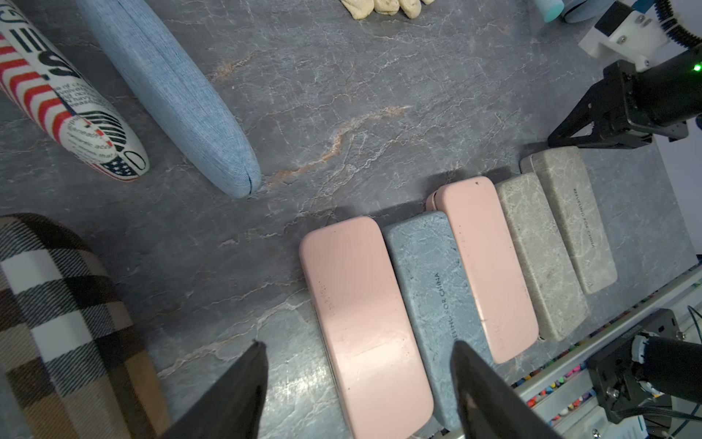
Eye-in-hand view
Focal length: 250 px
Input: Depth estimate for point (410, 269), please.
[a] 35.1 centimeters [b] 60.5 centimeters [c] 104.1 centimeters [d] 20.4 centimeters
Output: d
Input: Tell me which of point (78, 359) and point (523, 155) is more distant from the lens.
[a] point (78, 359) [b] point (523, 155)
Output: b
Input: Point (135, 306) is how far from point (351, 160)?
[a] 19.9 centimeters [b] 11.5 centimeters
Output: a
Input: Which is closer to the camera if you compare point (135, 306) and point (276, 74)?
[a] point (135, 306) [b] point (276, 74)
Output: a
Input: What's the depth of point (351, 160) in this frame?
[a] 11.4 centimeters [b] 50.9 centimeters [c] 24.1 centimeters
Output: c
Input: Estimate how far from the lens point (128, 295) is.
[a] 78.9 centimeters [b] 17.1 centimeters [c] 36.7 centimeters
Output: b
